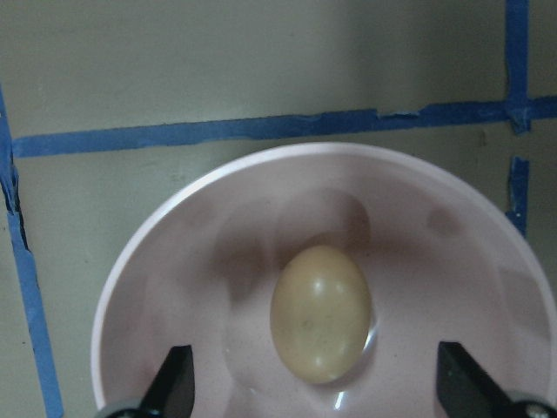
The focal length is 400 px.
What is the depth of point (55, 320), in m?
0.20
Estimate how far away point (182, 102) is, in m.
0.18
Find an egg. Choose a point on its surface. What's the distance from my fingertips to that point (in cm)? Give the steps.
Where the fingertips would meet: at (312, 354), depth ≈ 16.0 cm
Egg: at (322, 300), depth ≈ 16.2 cm
Ahead = object depth - fingertip depth = 16.2 - 16.0 = 0.2 cm
Right of the fingertips ≈ 0.4 cm
Down from the fingertips ≈ -2.2 cm
Distance = √(ahead² + right² + down²) = √(0.2² + 0.4² + (-2.2)²) = 2.2 cm
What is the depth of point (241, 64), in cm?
17.9
